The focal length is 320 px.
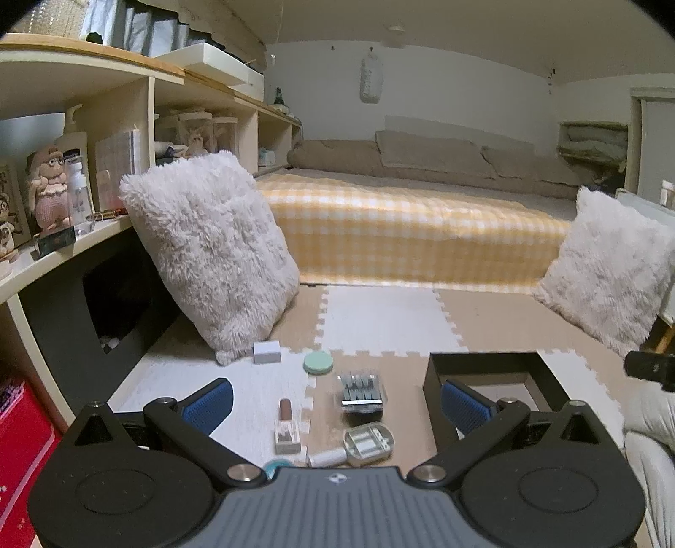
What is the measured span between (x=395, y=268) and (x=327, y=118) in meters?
1.59

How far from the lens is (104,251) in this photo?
39.0 centimetres

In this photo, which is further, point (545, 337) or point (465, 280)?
point (465, 280)

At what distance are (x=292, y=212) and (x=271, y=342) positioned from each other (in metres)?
0.34

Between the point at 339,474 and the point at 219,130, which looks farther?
the point at 219,130

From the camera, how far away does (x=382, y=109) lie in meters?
1.81

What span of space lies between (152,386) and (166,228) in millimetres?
260

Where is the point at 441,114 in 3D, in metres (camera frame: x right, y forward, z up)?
(0.731, 1.796, 1.344)

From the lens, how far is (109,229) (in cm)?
36.5

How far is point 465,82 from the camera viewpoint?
165.4 cm

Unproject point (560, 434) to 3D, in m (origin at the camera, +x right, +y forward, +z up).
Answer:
(0.062, 0.066, -0.036)

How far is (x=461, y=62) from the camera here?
62.00 inches

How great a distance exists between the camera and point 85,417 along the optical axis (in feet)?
0.23

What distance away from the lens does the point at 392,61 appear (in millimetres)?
1630

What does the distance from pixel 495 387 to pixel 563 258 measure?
1.623 ft

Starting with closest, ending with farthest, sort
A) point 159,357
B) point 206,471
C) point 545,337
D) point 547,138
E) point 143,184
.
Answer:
1. point 206,471
2. point 143,184
3. point 159,357
4. point 545,337
5. point 547,138

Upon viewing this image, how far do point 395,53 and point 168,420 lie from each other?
237.1cm

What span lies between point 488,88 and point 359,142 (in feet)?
3.58

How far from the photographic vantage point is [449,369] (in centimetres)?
46.3

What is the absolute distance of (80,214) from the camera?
38.1 cm

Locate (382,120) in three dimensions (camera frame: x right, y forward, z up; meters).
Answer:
(0.310, 1.848, 1.266)

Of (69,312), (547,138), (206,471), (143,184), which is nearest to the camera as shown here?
(206,471)

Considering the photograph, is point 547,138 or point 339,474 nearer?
point 339,474
